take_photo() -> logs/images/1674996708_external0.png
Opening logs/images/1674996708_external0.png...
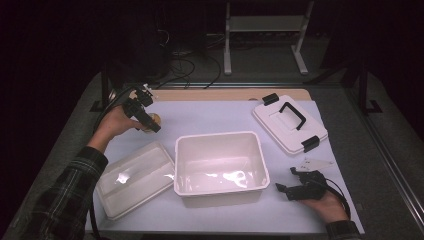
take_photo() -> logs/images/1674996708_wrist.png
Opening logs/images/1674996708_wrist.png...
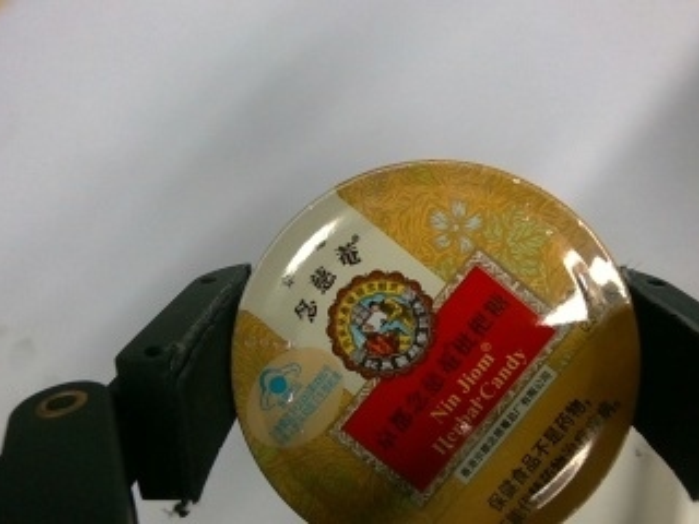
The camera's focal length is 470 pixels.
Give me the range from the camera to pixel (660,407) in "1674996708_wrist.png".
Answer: About 7 cm from the camera.
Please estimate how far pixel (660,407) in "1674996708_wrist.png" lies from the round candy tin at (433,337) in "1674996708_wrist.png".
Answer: My estimate is 4 cm.
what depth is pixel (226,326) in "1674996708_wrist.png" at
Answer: It's 8 cm away.
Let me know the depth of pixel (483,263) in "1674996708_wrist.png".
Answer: Close to 7 cm.
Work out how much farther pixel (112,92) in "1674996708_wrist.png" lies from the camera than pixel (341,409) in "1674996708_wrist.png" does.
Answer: Roughly 13 cm.
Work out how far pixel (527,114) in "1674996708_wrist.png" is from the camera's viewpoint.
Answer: I'd say 19 cm.
